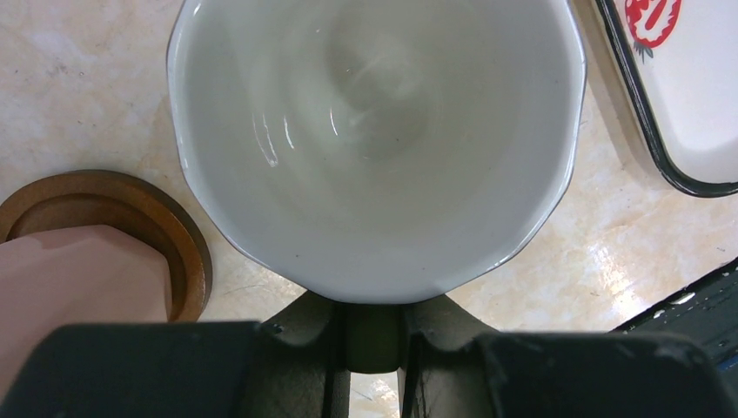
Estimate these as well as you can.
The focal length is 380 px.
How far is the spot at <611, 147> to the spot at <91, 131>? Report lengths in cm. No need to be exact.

about 27 cm

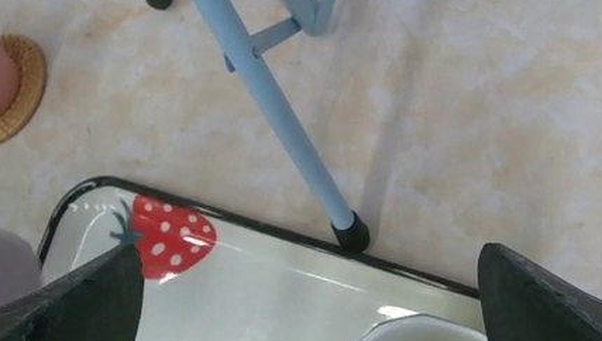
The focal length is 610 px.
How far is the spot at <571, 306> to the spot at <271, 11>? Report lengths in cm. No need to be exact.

about 38 cm

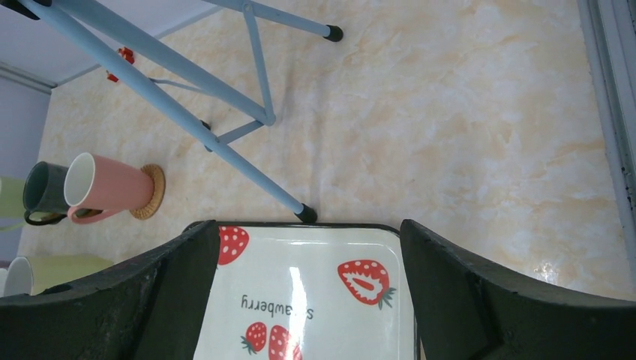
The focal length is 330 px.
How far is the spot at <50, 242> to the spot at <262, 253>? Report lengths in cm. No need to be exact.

about 59 cm

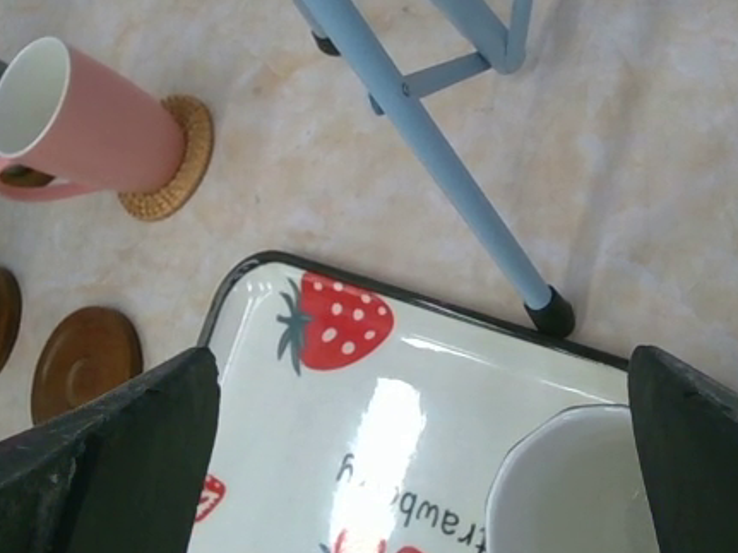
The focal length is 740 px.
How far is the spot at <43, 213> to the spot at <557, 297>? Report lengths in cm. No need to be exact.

about 48 cm

